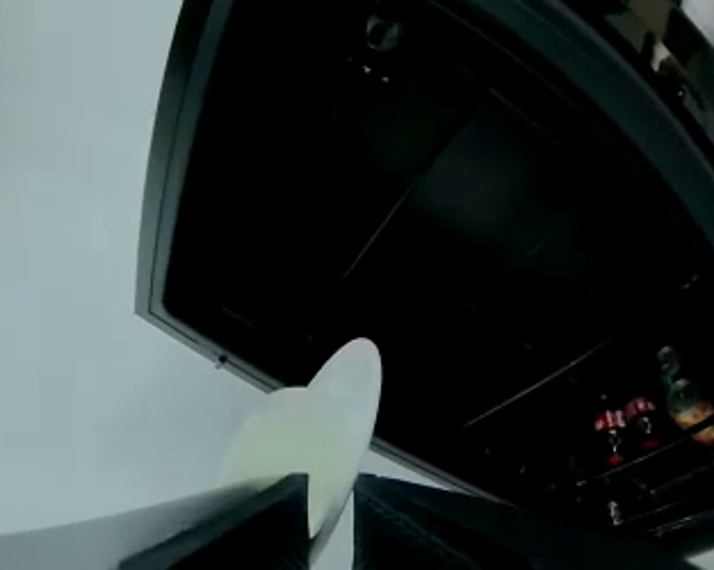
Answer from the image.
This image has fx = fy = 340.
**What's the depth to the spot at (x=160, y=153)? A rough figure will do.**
~19 cm

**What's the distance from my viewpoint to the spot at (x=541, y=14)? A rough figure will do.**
~8 cm

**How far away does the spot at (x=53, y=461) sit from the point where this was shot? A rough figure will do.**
~35 cm

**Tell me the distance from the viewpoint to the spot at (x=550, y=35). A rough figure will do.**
~8 cm

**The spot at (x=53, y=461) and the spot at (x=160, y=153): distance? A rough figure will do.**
~49 cm

